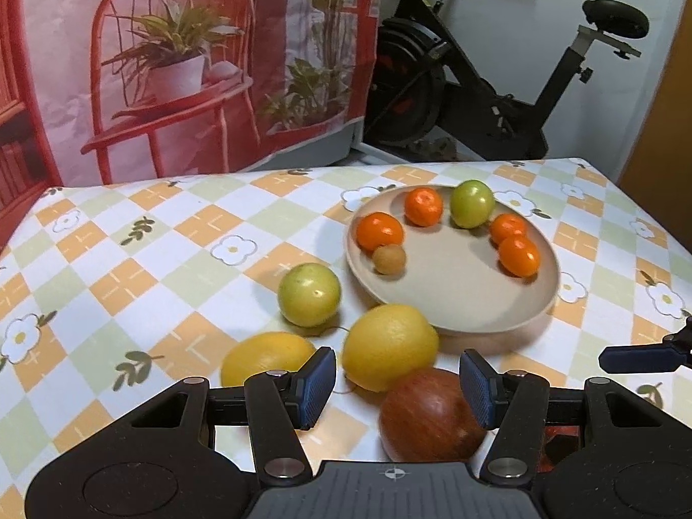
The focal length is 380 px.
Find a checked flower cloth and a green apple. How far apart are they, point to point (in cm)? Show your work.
Checked flower cloth: at (151, 248), depth ≈ 31.9 cm
Green apple: at (473, 203), depth ≈ 36.8 cm
Difference in the image plane ≈ 32.2 cm
Depth difference = 36.8 - 31.9 = 4.9 cm
Total distance = √(difference in the image plane² + depth difference²) = √(32.2² + 4.9²) = 32.6 cm
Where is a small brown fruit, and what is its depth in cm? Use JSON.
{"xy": [389, 260], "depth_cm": 31.8}
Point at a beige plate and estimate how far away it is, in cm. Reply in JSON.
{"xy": [469, 309], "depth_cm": 31.2}
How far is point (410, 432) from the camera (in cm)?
17.7
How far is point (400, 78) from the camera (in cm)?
124.7
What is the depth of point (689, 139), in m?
0.624
